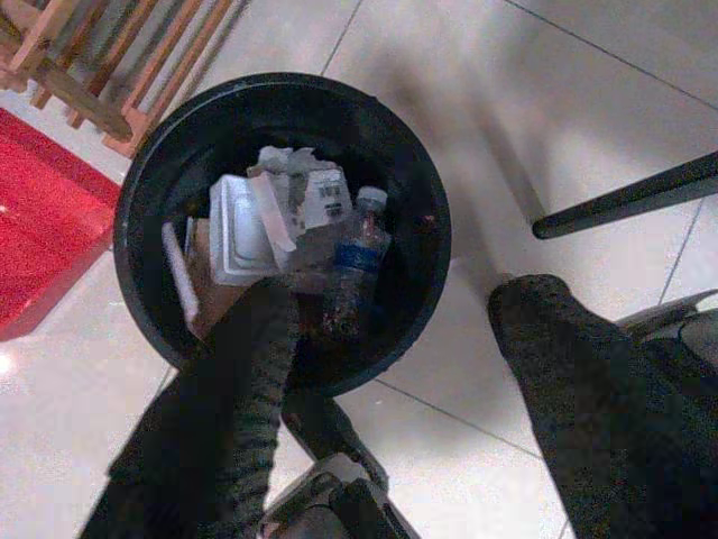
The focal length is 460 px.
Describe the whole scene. A round black bin stands on a pale tiled floor, seen from above, with a clear plastic bottle, a white plastic container and torn packaging inside. A red box-like object and a wooden slatted piece are at the left, and a dark leg stands on the floor at the right. Two dark gripper jaws extend into view from below.
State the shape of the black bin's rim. The rim of the black bin is round.
Okay, the point at 486,110 versus the point at 208,253: which one's closer to the camera? The nearer to the camera, of the point at 486,110 and the point at 208,253, is the point at 208,253.
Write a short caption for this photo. A gripper's dark jaws reach down over a black bin holding a plastic bottle and other discarded items.
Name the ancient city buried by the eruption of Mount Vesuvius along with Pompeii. Herculaneum
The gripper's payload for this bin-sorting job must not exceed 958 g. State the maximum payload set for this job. 958 g
Please determine how far apart the bottle seen at 353,264 and the point at 656,247 are. As the crow flies, the bottle seen at 353,264 to the point at 656,247 is 43.5 centimetres.
Is the point at 134,172 more than 20 centimetres from where the picture was taken? Answer yes or no. yes
depth of the white tray seen at 238,230 Relative to the camera, the white tray seen at 238,230 sits at a depth of 47.0 centimetres.
